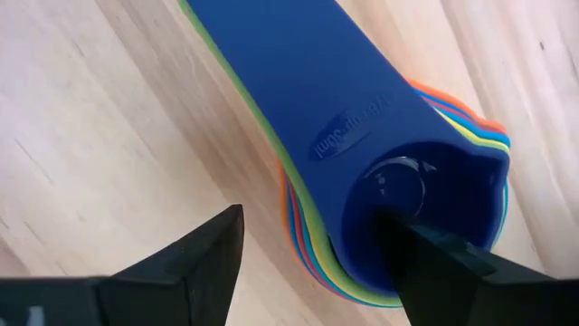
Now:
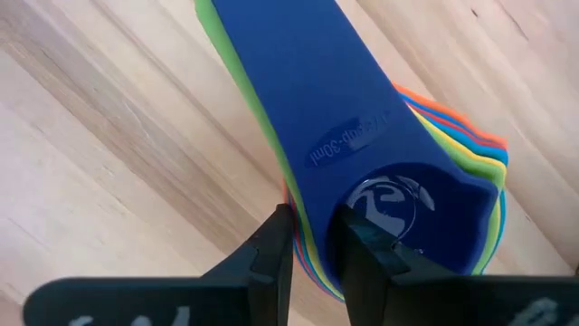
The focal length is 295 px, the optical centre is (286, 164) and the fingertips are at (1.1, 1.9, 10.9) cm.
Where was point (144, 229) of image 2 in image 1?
[165, 182]
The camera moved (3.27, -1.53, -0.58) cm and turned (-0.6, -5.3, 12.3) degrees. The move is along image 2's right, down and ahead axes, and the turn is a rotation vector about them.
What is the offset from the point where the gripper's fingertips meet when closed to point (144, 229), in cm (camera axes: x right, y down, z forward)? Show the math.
In image 1: (165, 182)
Lens distortion: small
With the camera's turn undone = (165, 182) rotated by (0.6, 5.3, -12.3) degrees = (202, 200)
Disparity in x = 202 - 144 = 58 px
Pixels from centre = 202 - 286 = -84 px
Depth = (focal length * move right - pixels from centre * move ahead) / disparity = (295 * 3.27 - (-84) * (-0.58)) / 58 = (964.65 - 48.72) / 58 = 915.93 / 58 = 15.8 cm
Right of the camera = (x - centre x) * depth / focal length = (144 - 286) * 15.8 / 295 = -7.6 cm
Down from the camera = (y - centre y) * depth / focal length = (229 - 164) * 15.8 / 295 = 3.5 cm
Offset = (right, down, depth) - fingertips = (-7.6, 3.5, 15.8) - (1.1, 1.9, 10.9) = (-8.7, 1.6, 4.9) cm
Between the fingers? no
